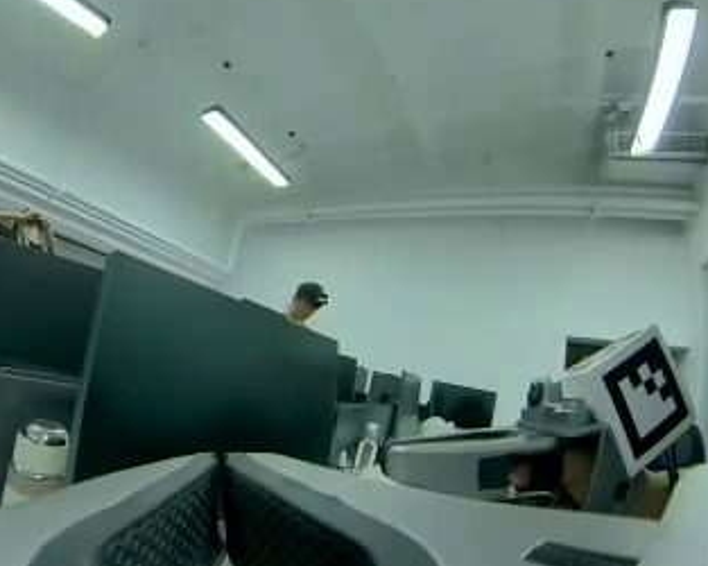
How big is the depth gap between the surface at x=274, y=114 and the surface at x=430, y=542?
A) 19.58 metres
B) 3.15 metres
C) 5.80 metres
D) 10.65 metres
B
Tell me if the surface at x=292, y=141 is nearer to the camera than 4.6 metres.
A) Yes
B) No
A
Which of the surface at x=421, y=141 and the surface at x=202, y=460 is at the front, depth-wise?
A) the surface at x=421, y=141
B) the surface at x=202, y=460
B
Is the surface at x=227, y=236 nearer than 1.9 metres to the camera or not?
A) No
B) Yes
A
